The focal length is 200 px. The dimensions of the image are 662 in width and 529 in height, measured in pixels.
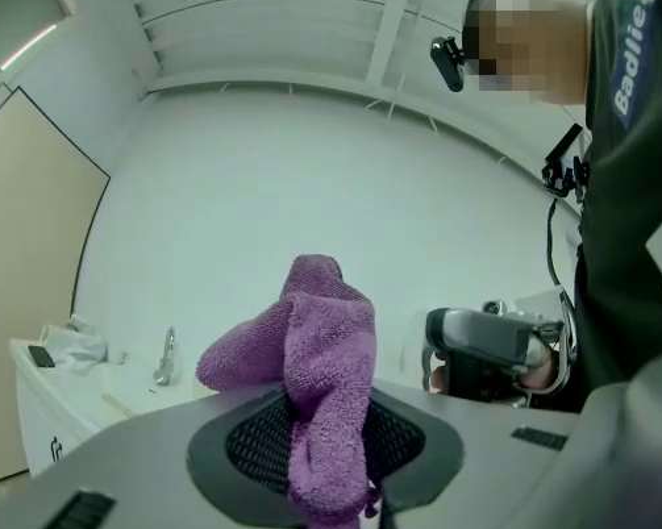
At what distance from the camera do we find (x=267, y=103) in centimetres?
121.7

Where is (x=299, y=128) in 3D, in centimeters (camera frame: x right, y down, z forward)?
(-19.5, -88.7, 115.7)

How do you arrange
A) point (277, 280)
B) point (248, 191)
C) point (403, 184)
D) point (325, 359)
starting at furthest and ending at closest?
point (403, 184)
point (248, 191)
point (277, 280)
point (325, 359)

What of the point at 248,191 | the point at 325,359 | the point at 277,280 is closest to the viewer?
the point at 325,359

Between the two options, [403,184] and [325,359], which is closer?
[325,359]

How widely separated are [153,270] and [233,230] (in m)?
0.470

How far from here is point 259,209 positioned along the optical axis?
3.121 ft

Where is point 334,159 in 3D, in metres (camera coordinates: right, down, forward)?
(0.027, -0.614, 1.104)

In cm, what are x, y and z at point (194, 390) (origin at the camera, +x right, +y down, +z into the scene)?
(-53.7, 48.7, 58.9)

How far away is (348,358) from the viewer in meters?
0.073

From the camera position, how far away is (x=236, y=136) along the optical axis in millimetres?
1089

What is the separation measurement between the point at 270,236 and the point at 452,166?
1316 mm

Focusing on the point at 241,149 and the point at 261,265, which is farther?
the point at 241,149

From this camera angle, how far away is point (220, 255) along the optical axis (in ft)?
2.810

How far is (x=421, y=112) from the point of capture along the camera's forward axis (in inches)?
47.56

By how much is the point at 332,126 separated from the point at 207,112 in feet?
3.118

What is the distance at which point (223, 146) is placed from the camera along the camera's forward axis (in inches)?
41.50

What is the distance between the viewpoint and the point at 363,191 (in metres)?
1.058

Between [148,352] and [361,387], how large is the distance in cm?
111.5

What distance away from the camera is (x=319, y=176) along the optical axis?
3.453 ft

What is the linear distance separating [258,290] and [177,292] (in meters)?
0.406

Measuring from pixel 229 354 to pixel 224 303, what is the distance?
0.846 meters

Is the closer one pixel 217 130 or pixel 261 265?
pixel 261 265
